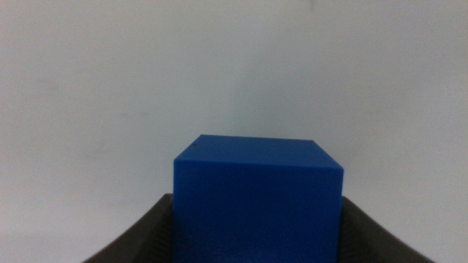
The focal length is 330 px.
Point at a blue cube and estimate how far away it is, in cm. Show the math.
Location: (259, 185)
Opposite edges: (173, 198), (340, 201)
Size in pixels = sqrt((340 - 173)^2 + (201 - 198)^2) = 167 px
Physical size ≈ 5.3 cm
Depth = focal length * physical size / size in pixels = 330 * 5.3 / 167 = 10.5 cm
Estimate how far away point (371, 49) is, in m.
0.154
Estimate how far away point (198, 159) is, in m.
0.105
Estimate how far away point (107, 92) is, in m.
0.162
